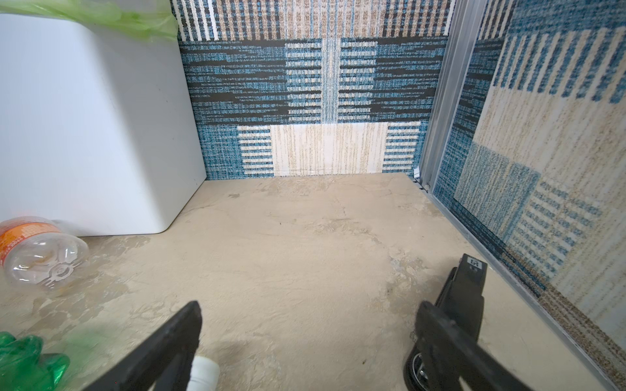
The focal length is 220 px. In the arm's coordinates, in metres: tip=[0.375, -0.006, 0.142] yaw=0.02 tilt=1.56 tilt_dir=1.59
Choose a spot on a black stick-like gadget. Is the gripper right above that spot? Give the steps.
Black stick-like gadget: pixel (464, 297)
Spot straight below the gripper: below the image
Offset right in the image: about 0.124 m
Offset up in the image: about 0.059 m
Image right, in the arm's axes = (cos(yaw), sin(yaw)) = (cos(0.02), sin(0.02)) = (1.000, 0.020)
Image up, in the arm's axes = (-sin(yaw), cos(yaw)) = (-0.020, 1.000)
Move = offset right * image right + offset up * image up = 0.124 * (1.000, 0.020) + 0.059 * (-0.020, 1.000) = (0.123, 0.061) m
Goal = tip + move = (0.375, -0.006) + (0.123, 0.061) = (0.498, 0.055) m
Length of the move = sqrt(0.123^2 + 0.061^2) = 0.137 m
Lined up (within 0.02 m)? 0.137 >= 0.02, so no
